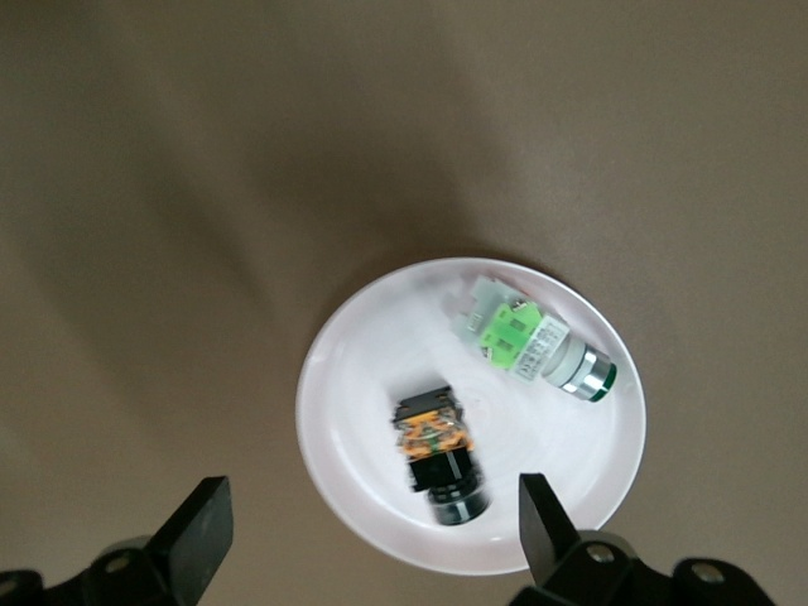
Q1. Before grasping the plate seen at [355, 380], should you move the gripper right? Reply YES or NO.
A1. NO

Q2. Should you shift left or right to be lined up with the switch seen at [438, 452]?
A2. Relative to the end effector, the switch seen at [438, 452] falls on the right.

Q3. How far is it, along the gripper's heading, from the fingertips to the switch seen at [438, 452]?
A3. The approach-axis offset between the TCP and the switch seen at [438, 452] is 88 millimetres.

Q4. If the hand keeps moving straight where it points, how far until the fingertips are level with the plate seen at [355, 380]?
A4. The plate seen at [355, 380] lies ahead of the gripper tips, along the gripper axis, by 114 millimetres.

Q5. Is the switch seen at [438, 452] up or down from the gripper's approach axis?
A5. To aim directly at the switch seen at [438, 452], the end effector must shift, in its own frame, down.

